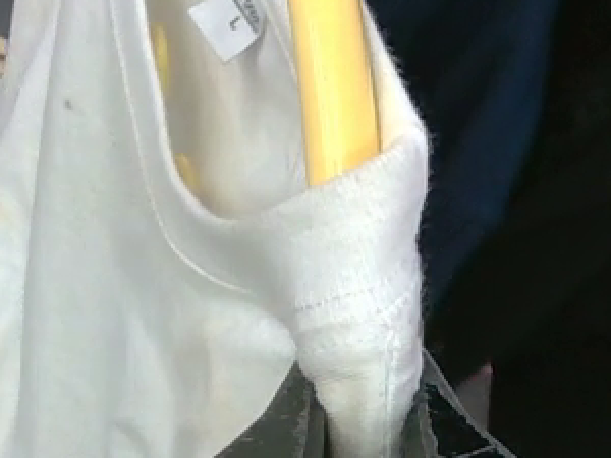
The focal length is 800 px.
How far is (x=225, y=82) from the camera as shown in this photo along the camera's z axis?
0.193m

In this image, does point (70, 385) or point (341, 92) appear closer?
point (341, 92)

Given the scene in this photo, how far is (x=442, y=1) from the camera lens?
0.273 m

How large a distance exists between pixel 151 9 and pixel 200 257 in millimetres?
82

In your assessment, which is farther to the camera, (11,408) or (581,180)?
(11,408)

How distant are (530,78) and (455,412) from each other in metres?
0.173

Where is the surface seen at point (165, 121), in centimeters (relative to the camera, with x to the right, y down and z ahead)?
(-3.5, -2.7, 20.8)

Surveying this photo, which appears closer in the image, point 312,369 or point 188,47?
point 312,369

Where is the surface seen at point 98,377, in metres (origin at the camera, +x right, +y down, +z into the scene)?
(-0.076, 0.056, 0.300)

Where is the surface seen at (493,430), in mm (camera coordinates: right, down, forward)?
(101, 109, 415)

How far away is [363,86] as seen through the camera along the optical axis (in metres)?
0.115

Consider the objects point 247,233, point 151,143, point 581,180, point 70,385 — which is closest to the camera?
point 247,233

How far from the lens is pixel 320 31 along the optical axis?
11.9cm

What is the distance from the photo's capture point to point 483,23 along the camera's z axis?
259 mm

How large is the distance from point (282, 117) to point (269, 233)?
6.3cm

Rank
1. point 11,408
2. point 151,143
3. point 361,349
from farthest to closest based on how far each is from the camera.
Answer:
1. point 11,408
2. point 151,143
3. point 361,349

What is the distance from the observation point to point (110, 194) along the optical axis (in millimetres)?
266

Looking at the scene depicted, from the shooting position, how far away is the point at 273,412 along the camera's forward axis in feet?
0.358

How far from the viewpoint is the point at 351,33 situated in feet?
0.389

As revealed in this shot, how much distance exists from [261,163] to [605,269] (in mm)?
206

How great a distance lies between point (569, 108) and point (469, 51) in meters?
0.040

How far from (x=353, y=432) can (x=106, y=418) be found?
0.217 m

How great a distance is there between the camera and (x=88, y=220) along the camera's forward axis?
279 mm
